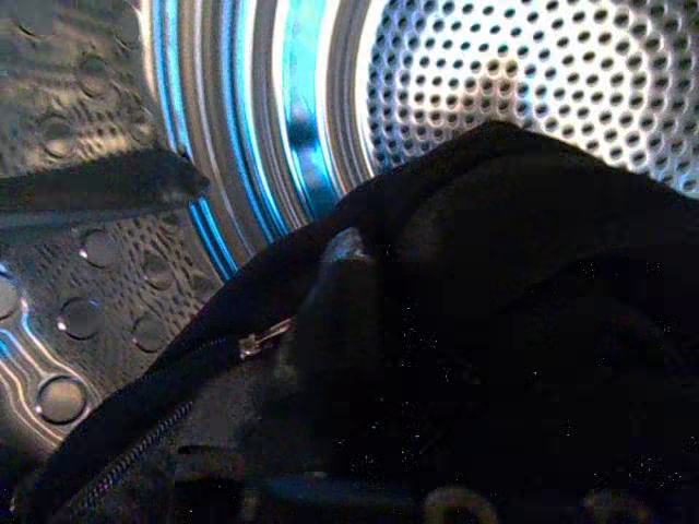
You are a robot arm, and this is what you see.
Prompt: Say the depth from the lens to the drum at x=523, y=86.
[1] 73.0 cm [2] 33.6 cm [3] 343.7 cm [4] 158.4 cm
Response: 2

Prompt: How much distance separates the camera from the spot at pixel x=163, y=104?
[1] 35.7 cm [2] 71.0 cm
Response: 1

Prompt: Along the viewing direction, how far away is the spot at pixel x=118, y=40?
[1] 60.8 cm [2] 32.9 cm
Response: 2

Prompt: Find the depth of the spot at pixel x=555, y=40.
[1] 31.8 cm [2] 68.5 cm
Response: 1

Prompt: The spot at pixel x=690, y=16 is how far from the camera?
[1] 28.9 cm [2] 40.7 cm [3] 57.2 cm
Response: 1

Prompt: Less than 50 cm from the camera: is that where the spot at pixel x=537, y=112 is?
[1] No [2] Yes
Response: 2

